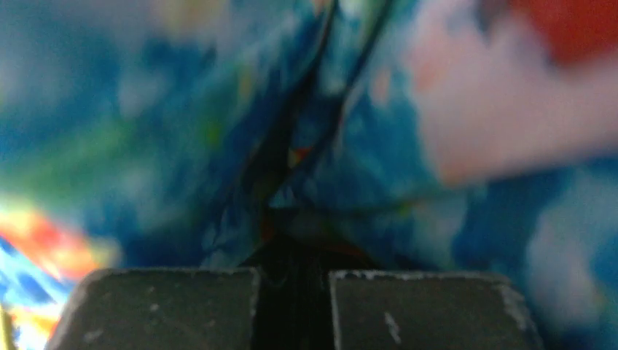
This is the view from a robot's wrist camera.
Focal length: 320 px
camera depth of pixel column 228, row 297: 3.2 centimeters
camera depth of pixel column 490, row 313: 3.1 centimeters
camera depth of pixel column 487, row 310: 3.1 centimeters
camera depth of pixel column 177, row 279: 3.4 centimeters
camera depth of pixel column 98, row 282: 3.4 centimeters
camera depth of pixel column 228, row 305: 3.2 centimeters
